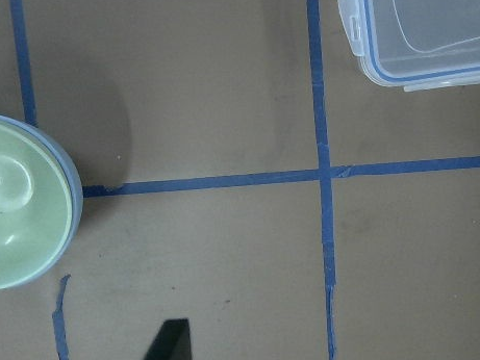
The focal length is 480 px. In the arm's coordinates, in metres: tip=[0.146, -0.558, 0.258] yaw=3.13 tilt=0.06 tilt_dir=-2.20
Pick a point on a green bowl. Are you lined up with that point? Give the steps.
Green bowl: pixel (18, 198)
Going straight down, the gripper lands at: (304, 198)
Offset right in the picture ≈ -0.241 m
Offset up in the picture ≈ 0.007 m
Picture right, in the arm's axes = (cos(yaw), sin(yaw)) = (cos(3.13), sin(3.13)) = (-1.000, 0.012)
Picture up, in the arm's axes = (-sin(yaw), cos(yaw)) = (-0.012, -1.000)
Move = offset right × picture right + offset up × picture up = -0.241 × (-1.000, 0.012) + 0.007 × (-0.012, -1.000) = (0.241, -0.010) m
Goal = tip + move = (0.146, -0.558) + (0.241, -0.010) = (0.387, -0.568) m
Distance to move = √(0.241² + (-0.010)²) = 0.241 m
Lined up (within 0.02 m)? 0.241 ≥ 0.02, so no
